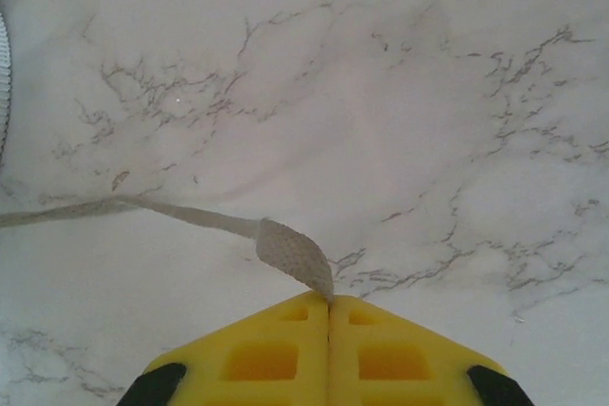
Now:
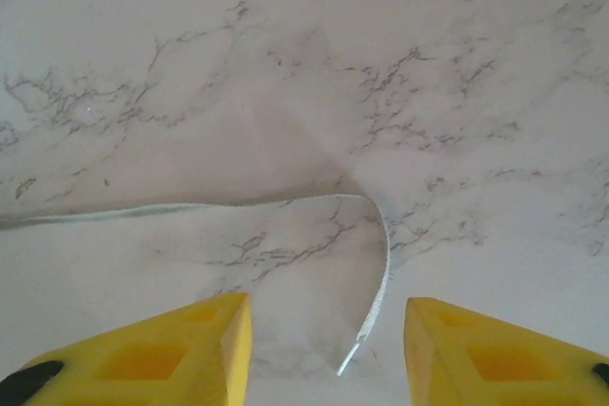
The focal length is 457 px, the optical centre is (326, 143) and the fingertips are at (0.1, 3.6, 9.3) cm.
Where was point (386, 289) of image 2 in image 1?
[512, 334]
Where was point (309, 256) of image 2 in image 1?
[415, 283]
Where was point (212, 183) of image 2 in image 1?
[305, 188]
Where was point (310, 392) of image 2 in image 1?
out of view
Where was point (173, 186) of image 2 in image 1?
[262, 188]
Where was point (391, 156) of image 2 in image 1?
[526, 167]
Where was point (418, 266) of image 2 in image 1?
[557, 310]
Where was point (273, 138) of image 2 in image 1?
[376, 139]
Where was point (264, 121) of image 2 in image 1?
[366, 118]
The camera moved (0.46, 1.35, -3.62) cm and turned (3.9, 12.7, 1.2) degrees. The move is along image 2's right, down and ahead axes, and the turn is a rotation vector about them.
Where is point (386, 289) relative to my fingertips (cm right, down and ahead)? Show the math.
Match in image 1: (512, 334)
Lens distortion: small
Without the rotation = (512, 334) rotated by (-3.9, -12.7, -1.2) degrees = (410, 355)
Shift in y = 355 - 289 = 66 px
Pixels from centre = 355 - 143 = 212 px
Depth = (focal length * move down - pixels from centre * move ahead) / shift = (457 * 1.35 - 212 * (-3.62)) / 66 = (616.95 - (-767.44)) / 66 = 1384.39 / 66 = 21.0 cm
Right of the camera = (x - centre x) * depth / focal length = (386 - 326) * 21.0 / 457 = 2.8 cm
Down from the camera = (y - centre y) * depth / focal length = (289 - 143) * 21.0 / 457 = 6.7 cm
From the fingertips = (right, down, depth) - fingertips = (2.8, 6.7, 21.0) - (0.1, 3.6, 9.3) = (2.7, 3.1, 11.7) cm
Between the fingers? no
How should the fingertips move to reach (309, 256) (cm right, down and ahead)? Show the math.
Match in image 1: (415, 283)
Lens distortion: small
Without the rotation = (415, 283) rotated by (-3.9, -12.7, -1.2) degrees = (317, 314)
Shift in y = 314 - 256 = 58 px
Pixels from centre = 314 - 143 = 171 px
Depth = (focal length * move down - pixels from centre * move ahead) / shift = (457 * 1.35 - 171 * (-3.62)) / 58 = (616.95 - (-619.02)) / 58 = 1235.97 / 58 = 21.3 cm
Right of the camera = (x - centre x) * depth / focal length = (309 - 326) * 21.3 / 457 = -0.8 cm
Down from the camera = (y - centre y) * depth / focal length = (256 - 143) * 21.3 / 457 = 5.3 cm
From the fingertips = (right, down, depth) - fingertips = (-0.8, 5.3, 21.3) - (0.1, 3.6, 9.3) = (-0.9, 1.7, 12.0) cm
Between the fingers? no
